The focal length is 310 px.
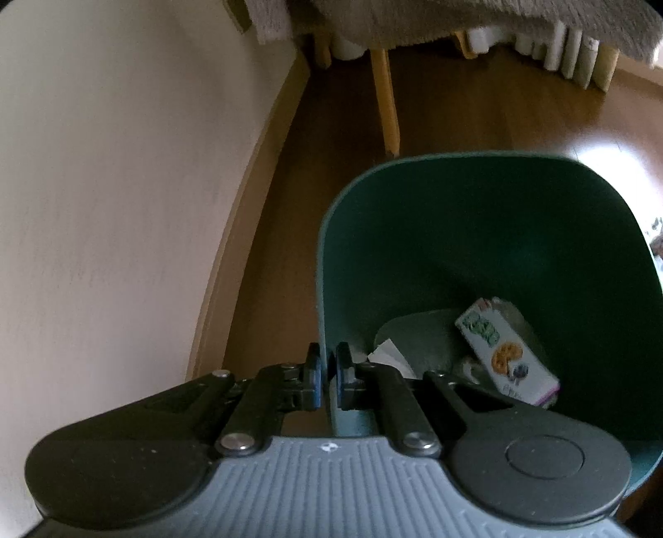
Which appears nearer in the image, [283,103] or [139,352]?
[139,352]

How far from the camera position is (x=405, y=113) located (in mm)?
566

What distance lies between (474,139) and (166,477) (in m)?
0.613

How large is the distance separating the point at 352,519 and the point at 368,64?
0.849 metres

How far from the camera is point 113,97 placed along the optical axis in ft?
0.832

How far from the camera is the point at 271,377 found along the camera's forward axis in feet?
0.311

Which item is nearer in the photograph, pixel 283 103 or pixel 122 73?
pixel 122 73

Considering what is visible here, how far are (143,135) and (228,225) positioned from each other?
0.711 feet

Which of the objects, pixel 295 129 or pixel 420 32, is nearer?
pixel 420 32

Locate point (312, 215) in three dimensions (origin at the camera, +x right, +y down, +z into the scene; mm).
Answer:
(-27, -96, 536)

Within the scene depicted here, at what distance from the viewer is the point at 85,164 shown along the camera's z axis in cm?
24.4

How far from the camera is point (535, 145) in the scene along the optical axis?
0.454 m

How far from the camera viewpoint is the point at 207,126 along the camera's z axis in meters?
0.421

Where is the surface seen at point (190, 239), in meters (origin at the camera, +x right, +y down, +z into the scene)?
(-0.200, -0.046, 0.424)

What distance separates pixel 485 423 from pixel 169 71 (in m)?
0.476

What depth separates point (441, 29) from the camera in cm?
25.3

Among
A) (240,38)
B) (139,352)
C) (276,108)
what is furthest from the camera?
(276,108)

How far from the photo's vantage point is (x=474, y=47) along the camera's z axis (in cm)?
54.2

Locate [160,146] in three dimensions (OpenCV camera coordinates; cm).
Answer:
(-21.9, -16.3, 34.3)

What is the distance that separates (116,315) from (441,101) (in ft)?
2.245

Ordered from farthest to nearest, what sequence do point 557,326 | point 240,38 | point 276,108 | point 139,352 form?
point 276,108, point 240,38, point 139,352, point 557,326

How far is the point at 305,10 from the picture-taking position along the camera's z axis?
11.84 inches
